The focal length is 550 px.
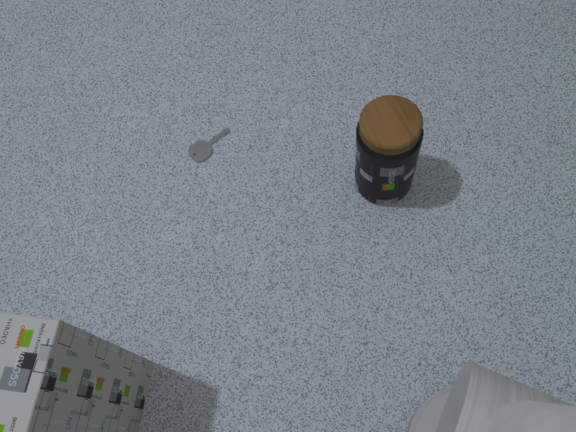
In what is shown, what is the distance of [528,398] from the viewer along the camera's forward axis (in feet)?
1.09

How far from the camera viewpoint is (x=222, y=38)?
71.1 centimetres

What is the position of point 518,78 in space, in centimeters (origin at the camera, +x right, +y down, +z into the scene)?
(26.9, -16.1, 64.6)

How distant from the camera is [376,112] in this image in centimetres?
50.3

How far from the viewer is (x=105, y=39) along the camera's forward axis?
2.394 ft

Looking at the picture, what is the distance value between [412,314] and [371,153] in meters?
0.17

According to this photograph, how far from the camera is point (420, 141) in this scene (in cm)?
50.9

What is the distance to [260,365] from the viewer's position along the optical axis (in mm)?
547

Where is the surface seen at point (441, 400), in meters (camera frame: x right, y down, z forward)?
(0.135, 0.162, 0.485)

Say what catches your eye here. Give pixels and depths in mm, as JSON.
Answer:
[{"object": "jar", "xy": [387, 148], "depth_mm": 490}, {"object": "key", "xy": [205, 147], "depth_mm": 646}]

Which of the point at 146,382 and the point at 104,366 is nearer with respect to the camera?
the point at 104,366

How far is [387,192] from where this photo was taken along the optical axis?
1.857 ft

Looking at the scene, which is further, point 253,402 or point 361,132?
point 253,402

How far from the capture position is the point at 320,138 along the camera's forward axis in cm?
64.0

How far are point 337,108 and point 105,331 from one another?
35.9cm

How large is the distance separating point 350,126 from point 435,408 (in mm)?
320

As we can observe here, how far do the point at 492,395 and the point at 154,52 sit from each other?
22.73 inches

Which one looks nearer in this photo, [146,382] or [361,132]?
[361,132]
